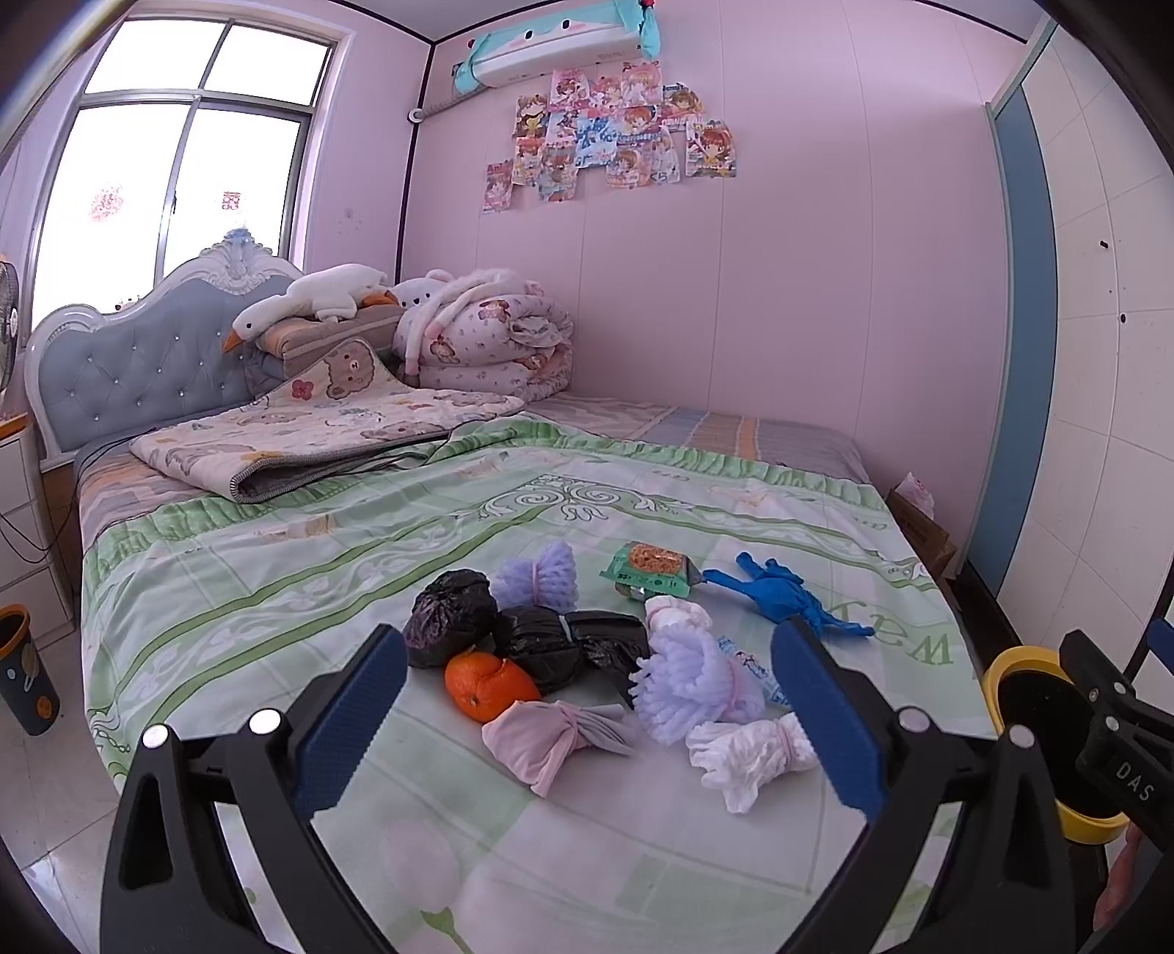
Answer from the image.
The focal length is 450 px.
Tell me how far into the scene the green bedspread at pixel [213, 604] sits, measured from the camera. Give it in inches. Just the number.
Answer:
11.6
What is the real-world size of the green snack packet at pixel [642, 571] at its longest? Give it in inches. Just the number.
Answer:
2.9
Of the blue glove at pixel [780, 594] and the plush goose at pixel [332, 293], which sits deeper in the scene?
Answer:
plush goose
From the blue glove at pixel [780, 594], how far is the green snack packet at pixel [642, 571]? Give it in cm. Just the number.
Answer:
12.5
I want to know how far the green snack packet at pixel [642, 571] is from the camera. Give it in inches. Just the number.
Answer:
15.4
